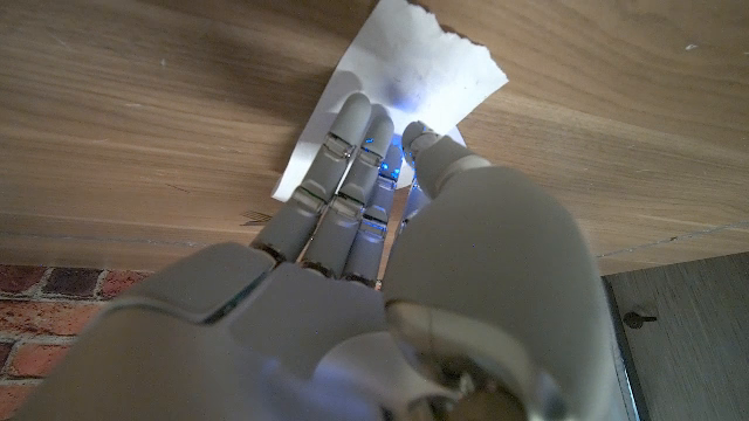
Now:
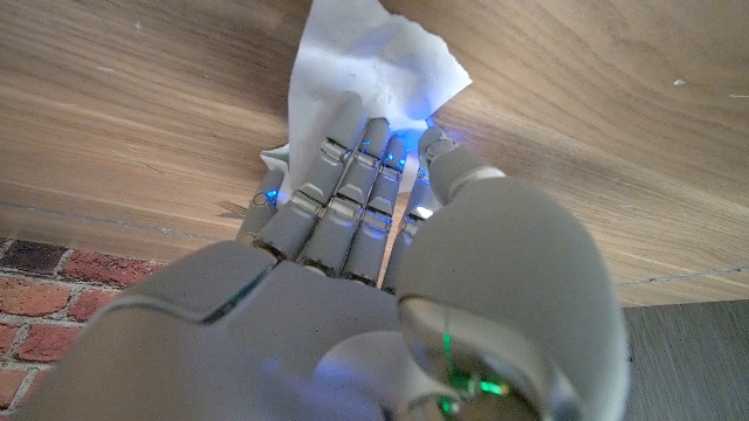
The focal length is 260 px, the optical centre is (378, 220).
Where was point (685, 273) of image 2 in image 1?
[707, 228]
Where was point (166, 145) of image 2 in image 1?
[190, 166]
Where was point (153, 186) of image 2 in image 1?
[178, 204]
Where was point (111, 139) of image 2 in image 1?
[139, 167]
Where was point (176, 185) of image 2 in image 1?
[199, 201]
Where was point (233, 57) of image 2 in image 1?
[251, 79]
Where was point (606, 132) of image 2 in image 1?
[619, 103]
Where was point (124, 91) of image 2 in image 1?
[151, 122]
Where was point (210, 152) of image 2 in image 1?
[231, 167]
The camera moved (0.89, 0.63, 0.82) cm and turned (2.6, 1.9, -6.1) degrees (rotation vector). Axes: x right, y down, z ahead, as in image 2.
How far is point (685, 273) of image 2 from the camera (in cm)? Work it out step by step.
Same point in image 1: (707, 228)
Lens distortion: small
Corrected for the turn = (707, 228) rotated by (-2.6, -1.9, 6.1) degrees = (684, 273)
Disparity in x = 684 − 685 = -1 px, too small to triangulate
Depth by eye ≈ 40.9 cm
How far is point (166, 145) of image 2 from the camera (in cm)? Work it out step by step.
Same point in image 1: (190, 166)
Lens distortion: small
Corrected for the turn = (190, 166) rotated by (-2.6, -1.9, 6.1) degrees = (185, 157)
Disparity in x = 185 − 166 = 19 px
Pixels from centre = 185 − 378 = -193 px
Depth = (focal length × move right − pixels from centre × move ahead) / disparity = (260 × 0.89 − (-193) × 0.82) / 19 = (231.4 − (-158.26)) / 19 = 389.66 / 19 = 20.5 cm
